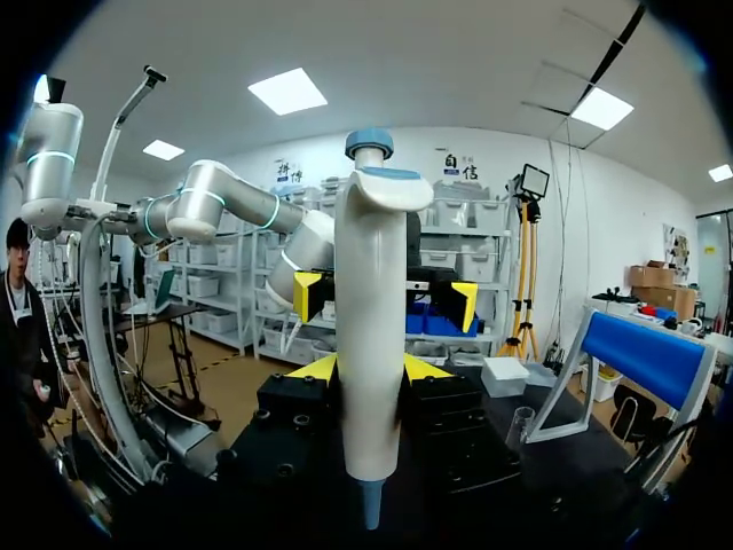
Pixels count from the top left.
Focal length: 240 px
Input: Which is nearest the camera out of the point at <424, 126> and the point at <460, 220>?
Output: The point at <460, 220>.
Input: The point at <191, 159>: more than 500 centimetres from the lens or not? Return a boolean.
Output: False
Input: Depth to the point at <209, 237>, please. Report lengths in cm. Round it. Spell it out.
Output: Forty-six centimetres.
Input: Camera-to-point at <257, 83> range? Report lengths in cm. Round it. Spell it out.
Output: One hundred forty-nine centimetres.
